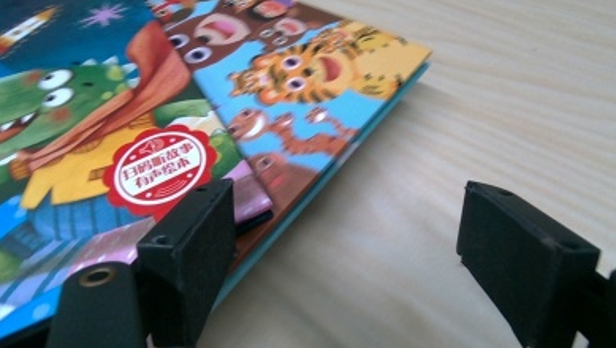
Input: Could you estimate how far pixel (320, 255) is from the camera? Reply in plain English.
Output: In this image, the depth of pixel (320, 255) is roughly 0.138 m.
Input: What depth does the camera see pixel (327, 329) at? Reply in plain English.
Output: The distance from the camera to pixel (327, 329) is 0.122 m.
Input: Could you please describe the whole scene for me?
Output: A colourful children's book with cartoon animals on its cover, including a tiger and a green dinosaur-like character, lies on a pale wood-grain surface. A round red and white badge with Chinese text is on the cover. Two black gripper fingers reach in from the bottom of the view, the left one over the edge of the book.
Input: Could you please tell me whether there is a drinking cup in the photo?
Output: No, there isn't.
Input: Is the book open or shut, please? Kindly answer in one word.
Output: Shut
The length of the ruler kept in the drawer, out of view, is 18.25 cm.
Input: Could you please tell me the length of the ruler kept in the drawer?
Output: 18.25 cm
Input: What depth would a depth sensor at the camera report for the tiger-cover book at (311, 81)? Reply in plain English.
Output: The distance between the lens and the tiger-cover book at (311, 81) is 0.149 m.
